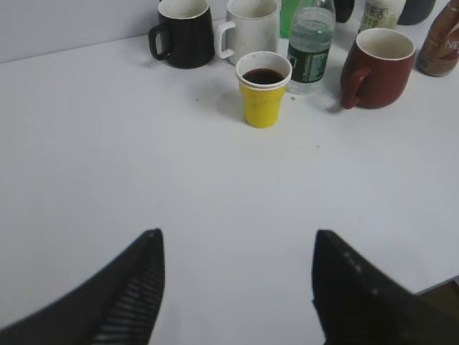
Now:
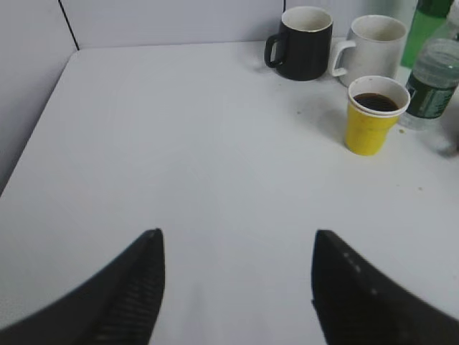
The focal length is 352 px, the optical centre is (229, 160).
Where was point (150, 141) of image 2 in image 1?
[45, 162]
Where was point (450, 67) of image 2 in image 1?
[319, 32]
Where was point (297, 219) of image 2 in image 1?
[217, 203]
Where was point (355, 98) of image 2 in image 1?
[244, 76]
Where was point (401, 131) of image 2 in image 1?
[292, 98]
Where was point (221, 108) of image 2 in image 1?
[118, 111]
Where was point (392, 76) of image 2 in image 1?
[274, 49]
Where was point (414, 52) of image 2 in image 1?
[288, 23]
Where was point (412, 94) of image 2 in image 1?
[294, 63]
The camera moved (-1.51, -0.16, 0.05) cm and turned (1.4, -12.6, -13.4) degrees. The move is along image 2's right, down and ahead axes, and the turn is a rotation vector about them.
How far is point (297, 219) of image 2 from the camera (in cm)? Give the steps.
In image 1: (217, 203)
Lens distortion: small
With the camera's turn undone = (217, 203) rotated by (-1.4, 12.6, 13.4) degrees = (284, 217)
Disparity in x = 284 - 297 = -13 px
Pixels from centre = 284 - 229 = 55 px
Depth = (focal length * move right - pixels from centre * move ahead) / disparity = (352 * (-1.51) - 55 * 0.05) / (-13) = (-531.52 - 2.75) / (-13) = -534.27 / (-13) = 41.1 cm
